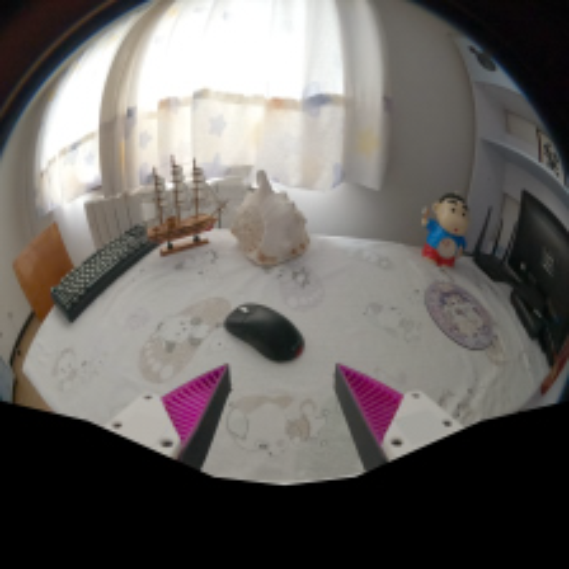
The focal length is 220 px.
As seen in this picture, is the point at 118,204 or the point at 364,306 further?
the point at 118,204

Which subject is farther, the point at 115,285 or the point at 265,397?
the point at 115,285

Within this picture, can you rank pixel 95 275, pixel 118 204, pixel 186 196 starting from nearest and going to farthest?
pixel 95 275 → pixel 186 196 → pixel 118 204

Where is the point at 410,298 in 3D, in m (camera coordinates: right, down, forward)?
(0.270, 0.032, 0.424)

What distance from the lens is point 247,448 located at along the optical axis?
0.19 m

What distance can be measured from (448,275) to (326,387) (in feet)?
1.66

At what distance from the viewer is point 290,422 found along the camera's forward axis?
225 millimetres

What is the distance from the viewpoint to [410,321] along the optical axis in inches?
14.57

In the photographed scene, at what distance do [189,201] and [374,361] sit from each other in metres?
0.51

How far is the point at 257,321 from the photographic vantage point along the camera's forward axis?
1.028 ft

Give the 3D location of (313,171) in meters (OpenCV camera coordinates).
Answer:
(0.089, -0.344, 0.618)

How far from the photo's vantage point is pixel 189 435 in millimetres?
69

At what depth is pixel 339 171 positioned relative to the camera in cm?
64.9

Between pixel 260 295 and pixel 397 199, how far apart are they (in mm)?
691

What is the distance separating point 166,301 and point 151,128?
746 millimetres

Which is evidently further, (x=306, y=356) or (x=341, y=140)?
(x=341, y=140)

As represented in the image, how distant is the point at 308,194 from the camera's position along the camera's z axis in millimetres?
771

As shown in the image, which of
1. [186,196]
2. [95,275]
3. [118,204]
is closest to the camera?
[95,275]

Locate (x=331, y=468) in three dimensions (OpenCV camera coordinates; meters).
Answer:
(0.052, 0.206, 0.176)

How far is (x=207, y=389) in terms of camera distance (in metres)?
0.11

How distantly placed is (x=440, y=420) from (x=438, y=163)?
94.6 centimetres

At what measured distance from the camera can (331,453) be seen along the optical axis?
192 mm

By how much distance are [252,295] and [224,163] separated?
567mm
